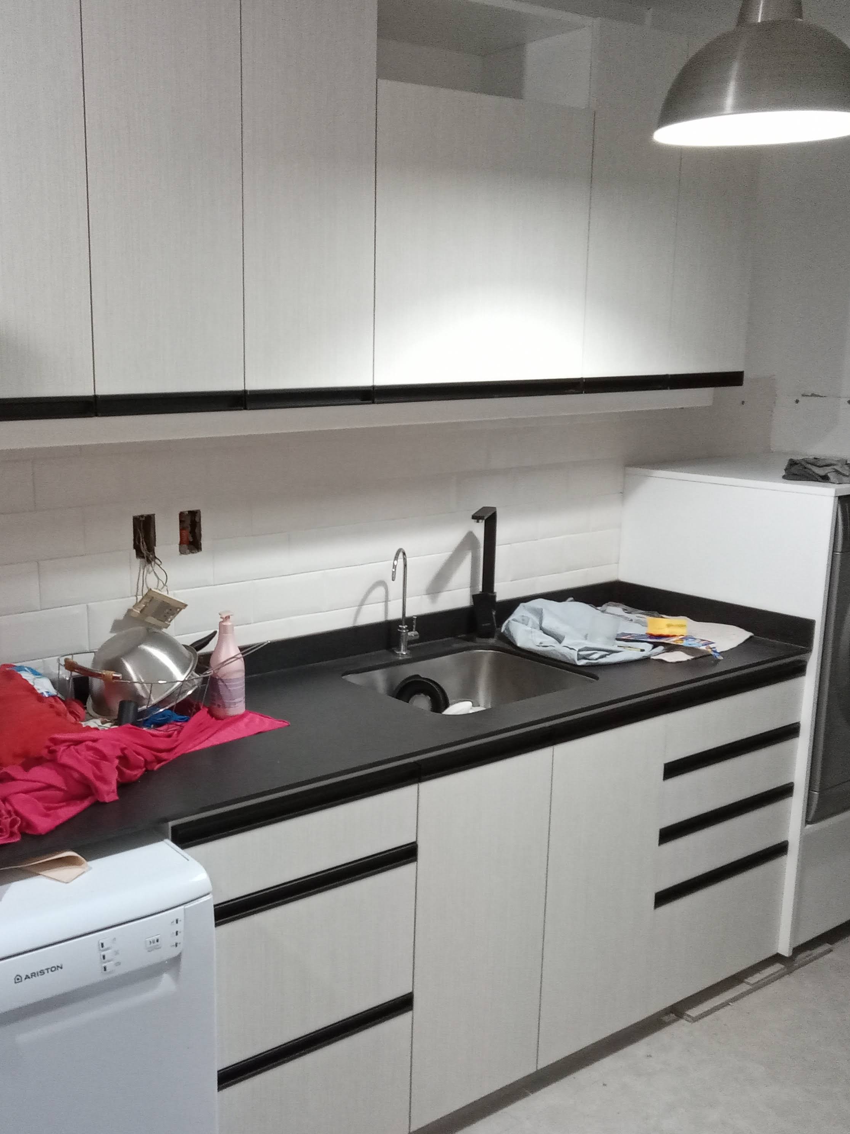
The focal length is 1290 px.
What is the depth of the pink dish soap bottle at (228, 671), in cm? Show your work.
Edge pixels: (224, 612), (226, 717)
Actual size ≈ 21.2 cm
Size in pixels = √((226 - 224)² + (717 - 612)²) = 105 px
Depth = focal length · actual size / size in pixels = 1290 · 21.2 / 105 = 260.5 cm
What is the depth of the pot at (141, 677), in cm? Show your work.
Edge pixels: (86, 663), (197, 663)
Actual size ≈ 21.6 cm
Size in pixels = 197 - 86 = 111 px
Depth = focal length · actual size / size in pixels = 1290 · 21.6 / 111 = 251.0 cm
